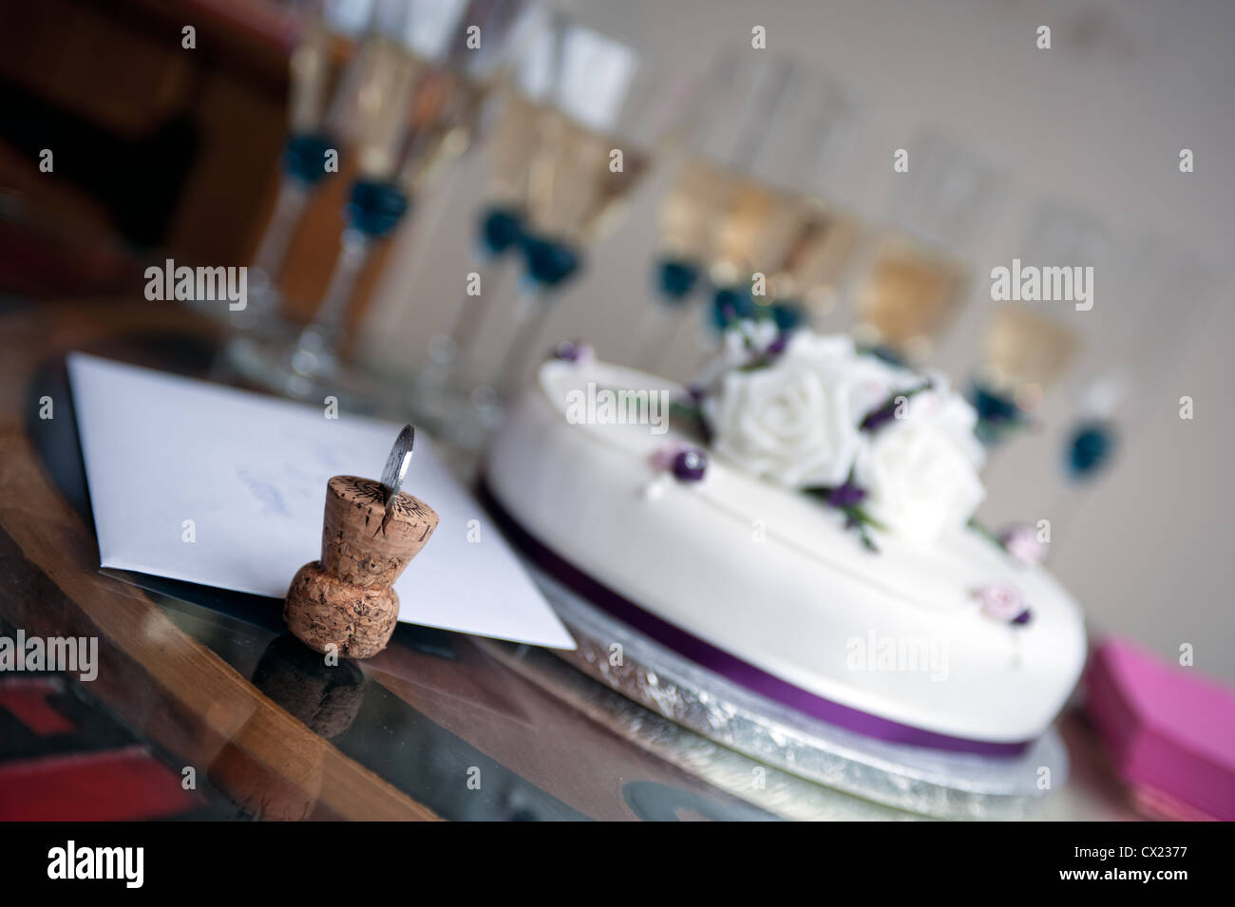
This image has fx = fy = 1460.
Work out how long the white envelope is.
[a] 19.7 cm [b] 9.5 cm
[a]

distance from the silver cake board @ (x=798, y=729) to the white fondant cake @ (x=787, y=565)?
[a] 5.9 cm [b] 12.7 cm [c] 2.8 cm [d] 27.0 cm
[a]

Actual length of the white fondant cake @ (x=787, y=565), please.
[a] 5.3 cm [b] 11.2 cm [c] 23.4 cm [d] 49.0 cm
[c]

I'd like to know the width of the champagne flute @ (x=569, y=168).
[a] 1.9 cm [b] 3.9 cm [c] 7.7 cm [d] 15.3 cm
[c]

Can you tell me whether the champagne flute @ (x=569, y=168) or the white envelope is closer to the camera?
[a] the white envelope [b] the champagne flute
[a]

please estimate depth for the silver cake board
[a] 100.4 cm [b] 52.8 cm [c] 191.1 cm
[b]

